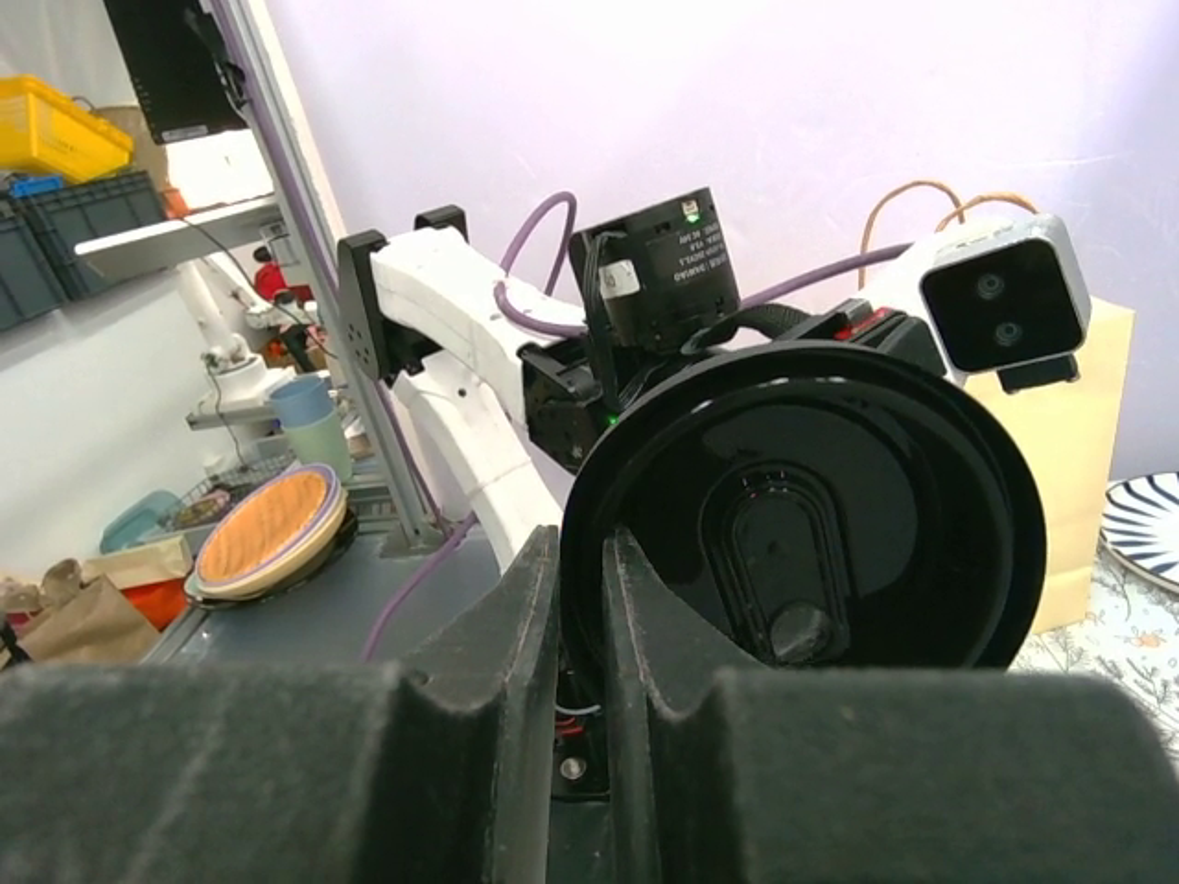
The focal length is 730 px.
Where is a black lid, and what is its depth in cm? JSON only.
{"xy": [840, 511], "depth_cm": 14.4}
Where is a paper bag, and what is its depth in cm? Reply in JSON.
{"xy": [1062, 424], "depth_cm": 51.3}
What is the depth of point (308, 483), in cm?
91.7
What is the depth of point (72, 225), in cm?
250.6
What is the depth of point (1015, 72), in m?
0.632
